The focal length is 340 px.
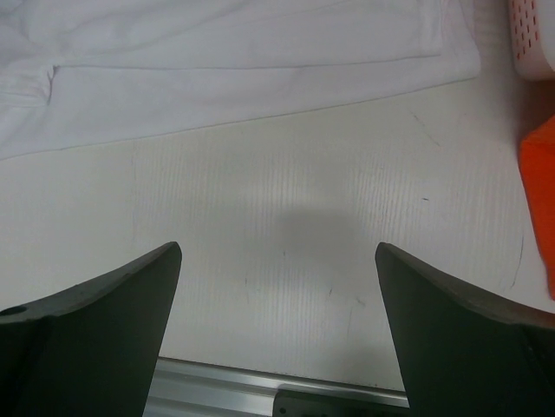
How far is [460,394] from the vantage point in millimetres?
81

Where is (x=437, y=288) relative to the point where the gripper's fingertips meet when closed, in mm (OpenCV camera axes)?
(45, 4, -58)

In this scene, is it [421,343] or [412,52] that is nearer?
[421,343]

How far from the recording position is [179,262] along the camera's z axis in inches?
5.97

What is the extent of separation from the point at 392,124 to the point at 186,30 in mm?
227

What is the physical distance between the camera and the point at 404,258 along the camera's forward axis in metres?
0.120

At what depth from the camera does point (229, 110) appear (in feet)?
1.084

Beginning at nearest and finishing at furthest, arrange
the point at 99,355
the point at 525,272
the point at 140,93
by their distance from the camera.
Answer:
the point at 99,355
the point at 525,272
the point at 140,93

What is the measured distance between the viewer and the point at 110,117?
0.352 metres

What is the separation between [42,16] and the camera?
365 millimetres

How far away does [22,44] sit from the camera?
369mm

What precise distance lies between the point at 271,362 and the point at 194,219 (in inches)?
6.33

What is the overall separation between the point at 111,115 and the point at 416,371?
36.1cm

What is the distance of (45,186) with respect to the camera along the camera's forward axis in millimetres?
363

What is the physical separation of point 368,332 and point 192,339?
176 mm

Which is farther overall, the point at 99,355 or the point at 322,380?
the point at 322,380

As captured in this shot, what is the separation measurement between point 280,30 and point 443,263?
0.872 feet

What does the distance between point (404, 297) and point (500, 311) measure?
4.3 centimetres

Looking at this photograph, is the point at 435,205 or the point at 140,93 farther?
the point at 140,93

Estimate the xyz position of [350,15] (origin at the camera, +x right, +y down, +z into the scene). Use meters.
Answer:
(0.067, -0.180, 0.312)

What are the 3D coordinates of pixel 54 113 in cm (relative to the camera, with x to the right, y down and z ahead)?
(-24.2, -10.3, 36.2)

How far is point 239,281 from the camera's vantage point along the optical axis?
1.090ft

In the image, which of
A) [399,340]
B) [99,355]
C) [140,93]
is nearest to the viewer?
[99,355]

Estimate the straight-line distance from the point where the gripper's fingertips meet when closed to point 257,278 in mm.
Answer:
188

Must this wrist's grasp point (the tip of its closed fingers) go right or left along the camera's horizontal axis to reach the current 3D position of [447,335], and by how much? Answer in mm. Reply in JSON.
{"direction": "right", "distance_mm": 45}

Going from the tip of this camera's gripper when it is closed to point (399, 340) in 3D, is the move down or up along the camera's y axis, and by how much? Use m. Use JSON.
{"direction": "down", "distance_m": 0.030}

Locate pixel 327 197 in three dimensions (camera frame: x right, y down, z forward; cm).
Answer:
(4.6, -1.1, 31.8)
